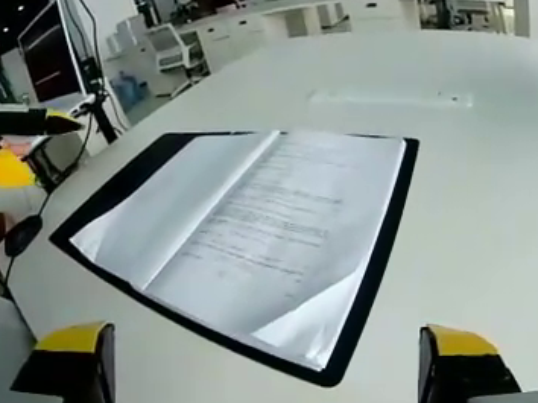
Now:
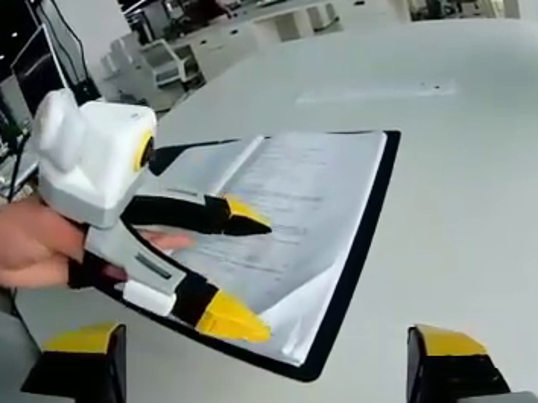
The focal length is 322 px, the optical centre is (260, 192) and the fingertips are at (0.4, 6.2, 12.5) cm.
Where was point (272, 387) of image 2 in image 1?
[291, 390]
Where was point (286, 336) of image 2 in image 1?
[309, 342]
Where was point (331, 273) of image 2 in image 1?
[352, 279]
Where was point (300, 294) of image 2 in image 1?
[322, 299]
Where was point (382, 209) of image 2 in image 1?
[401, 216]
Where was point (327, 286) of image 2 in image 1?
[349, 292]
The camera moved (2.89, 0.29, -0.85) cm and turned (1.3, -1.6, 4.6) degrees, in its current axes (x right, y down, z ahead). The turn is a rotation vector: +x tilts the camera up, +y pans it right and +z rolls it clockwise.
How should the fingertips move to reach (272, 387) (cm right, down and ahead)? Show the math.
In image 1: (291, 390)
Lens distortion: too large to triangulate
Depth ~ 19.2 cm
Right of the camera ~ 0.8 cm
Down from the camera ~ 13.4 cm
From the fingertips = (right, down, depth) - fingertips = (0.8, 13.4, 19.2) - (0.4, 6.2, 12.5) = (0.4, 7.2, 6.7) cm
If I closed now, would that point be between the fingertips? no
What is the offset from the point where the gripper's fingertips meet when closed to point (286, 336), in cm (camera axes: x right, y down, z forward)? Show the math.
In image 1: (309, 342)
Lens distortion: too large to triangulate
Depth ~ 20.8 cm
Right of the camera ~ 1.8 cm
Down from the camera ~ 10.1 cm
From the fingertips = (right, down, depth) - fingertips = (1.8, 10.1, 20.8) - (0.4, 6.2, 12.5) = (1.4, 3.9, 8.3) cm
If I closed now, would that point be between the fingertips? no
